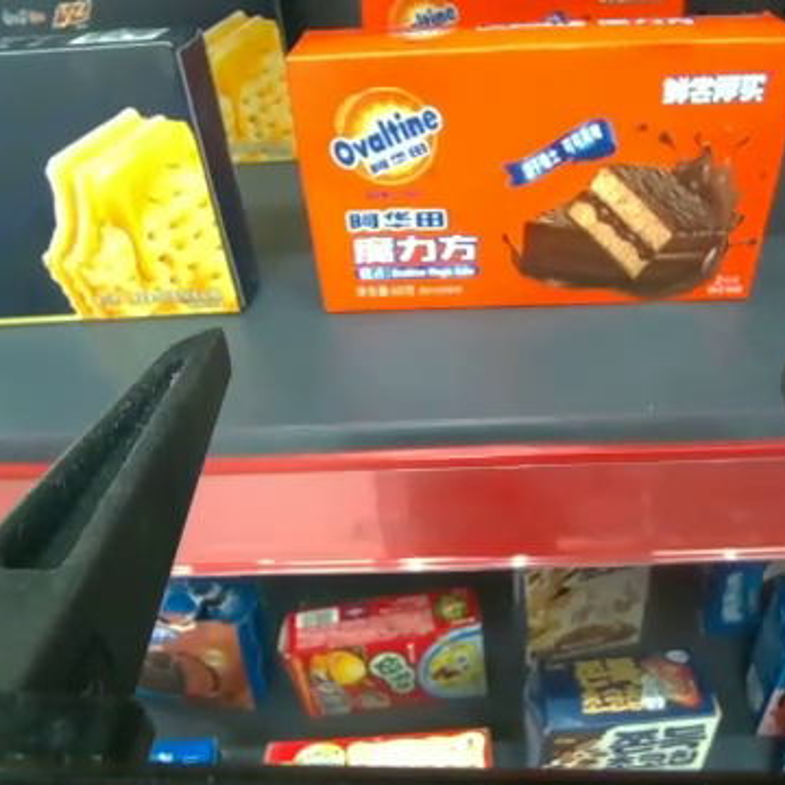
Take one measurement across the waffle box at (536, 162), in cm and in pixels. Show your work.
Physical size: about 16.8 cm
Edge pixels: (302, 170), (782, 155)
Apparent size = sqrt((782 - 302)^2 + (170 - 155)^2) = 480 px
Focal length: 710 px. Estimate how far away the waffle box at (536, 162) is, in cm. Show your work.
Depth = focal length * physical size / apparent size = 710 * 16.8 / 480 = 24.9 cm
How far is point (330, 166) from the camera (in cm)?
24.8
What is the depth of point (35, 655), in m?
0.068
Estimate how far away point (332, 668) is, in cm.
55.2
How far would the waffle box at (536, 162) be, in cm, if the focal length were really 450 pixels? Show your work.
Depth = focal length * physical size / apparent size = 450 * 16.8 / 480 = 15.8 cm
